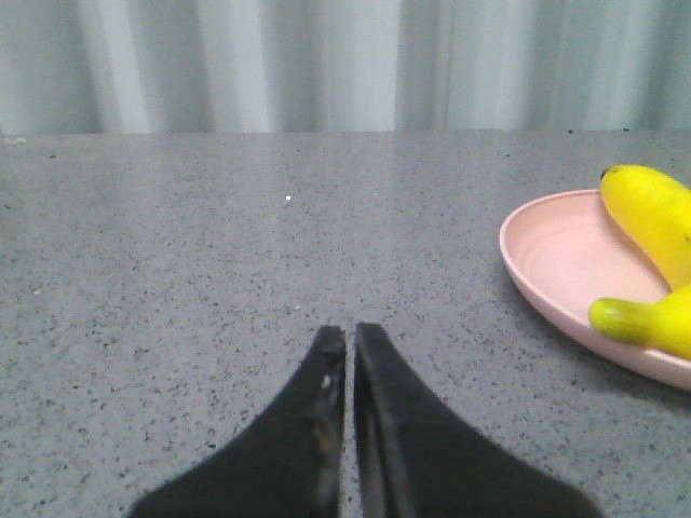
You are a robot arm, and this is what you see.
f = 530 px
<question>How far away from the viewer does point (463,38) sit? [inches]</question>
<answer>24.1</answer>
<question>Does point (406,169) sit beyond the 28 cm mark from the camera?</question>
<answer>Yes</answer>
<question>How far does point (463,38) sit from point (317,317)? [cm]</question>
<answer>44.3</answer>
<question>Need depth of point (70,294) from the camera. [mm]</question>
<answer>321</answer>
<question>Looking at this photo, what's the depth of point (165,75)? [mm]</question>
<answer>632</answer>
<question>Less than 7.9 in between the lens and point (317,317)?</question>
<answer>No</answer>
